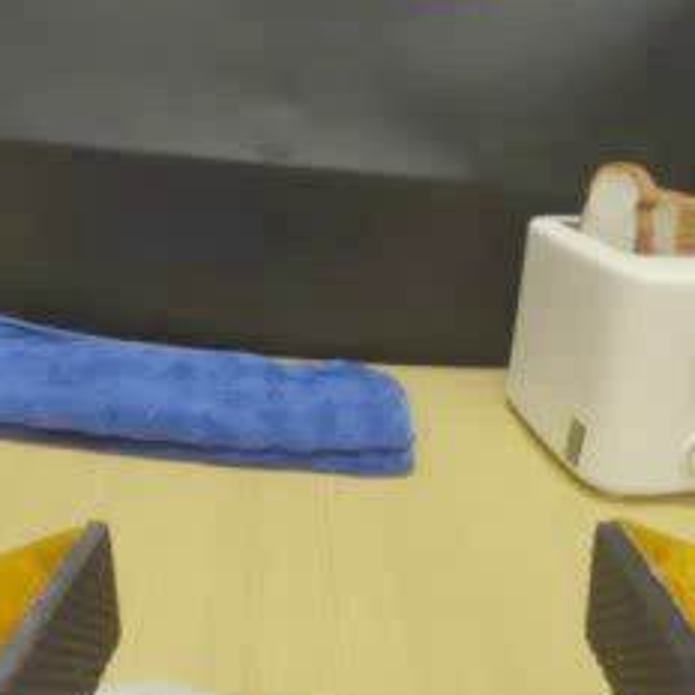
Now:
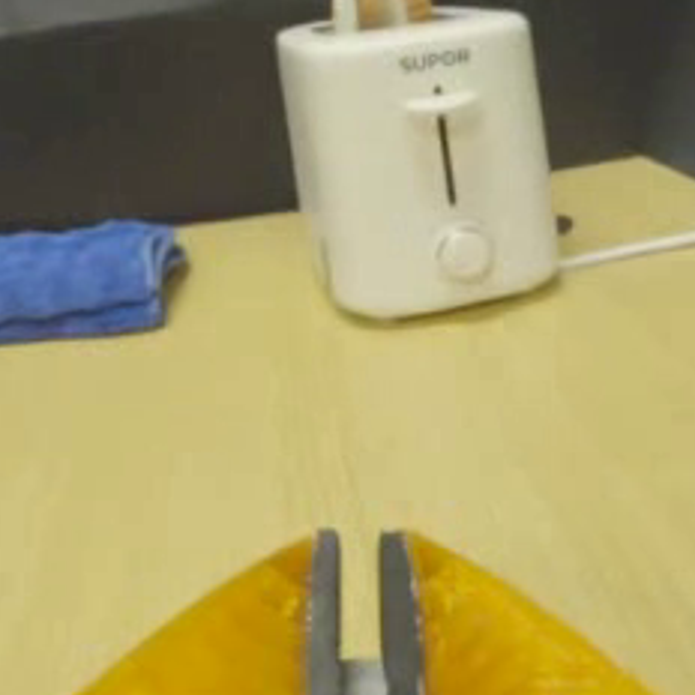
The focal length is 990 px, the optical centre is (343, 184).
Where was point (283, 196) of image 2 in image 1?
[485, 356]
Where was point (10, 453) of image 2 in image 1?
[328, 592]
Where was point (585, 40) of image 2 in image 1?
out of view
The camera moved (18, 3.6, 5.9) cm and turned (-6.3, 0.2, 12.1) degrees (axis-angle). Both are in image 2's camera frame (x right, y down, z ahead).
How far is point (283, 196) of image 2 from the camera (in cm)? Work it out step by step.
Same point in image 1: (485, 356)
Lens distortion: too large to triangulate
Estimated depth ≈ 78.7 cm
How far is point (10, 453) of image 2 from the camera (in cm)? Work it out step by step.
Same point in image 1: (328, 592)
Lens distortion: too large to triangulate
Estimated depth ≈ 40.4 cm
